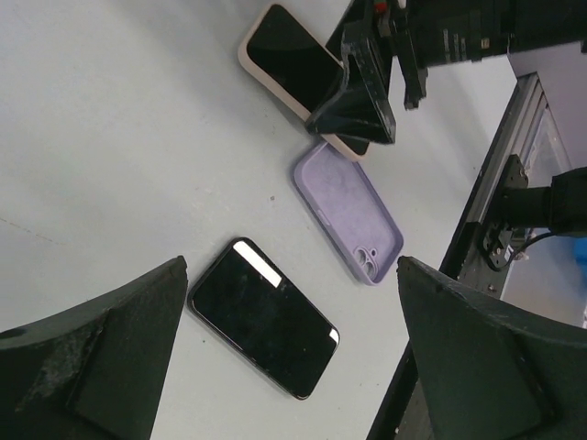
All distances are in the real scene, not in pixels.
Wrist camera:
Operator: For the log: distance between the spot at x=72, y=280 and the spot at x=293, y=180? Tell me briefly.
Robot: I get 18.6 cm.
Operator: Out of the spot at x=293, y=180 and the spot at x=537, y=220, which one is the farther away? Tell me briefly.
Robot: That would be the spot at x=537, y=220.
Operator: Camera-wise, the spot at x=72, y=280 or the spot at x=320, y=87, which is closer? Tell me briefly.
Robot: Closer: the spot at x=72, y=280
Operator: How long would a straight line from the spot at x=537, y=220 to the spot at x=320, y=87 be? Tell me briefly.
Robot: Approximately 40.2 cm.
